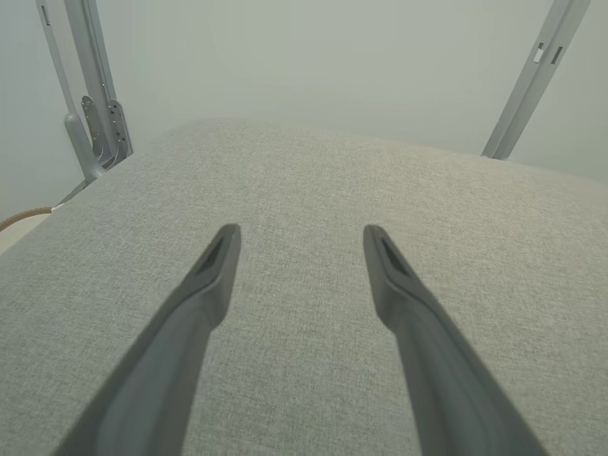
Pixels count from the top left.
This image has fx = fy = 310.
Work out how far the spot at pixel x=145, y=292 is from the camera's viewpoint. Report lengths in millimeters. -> approx. 202 millimeters
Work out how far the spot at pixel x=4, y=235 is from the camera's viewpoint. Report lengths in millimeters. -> approx. 475 millimeters
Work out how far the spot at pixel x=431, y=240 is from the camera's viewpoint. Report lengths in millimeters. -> approx. 264 millimeters
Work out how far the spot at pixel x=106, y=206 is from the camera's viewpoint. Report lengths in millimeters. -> approx. 267 millimeters
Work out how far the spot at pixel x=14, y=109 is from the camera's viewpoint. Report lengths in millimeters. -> approx. 495 millimeters
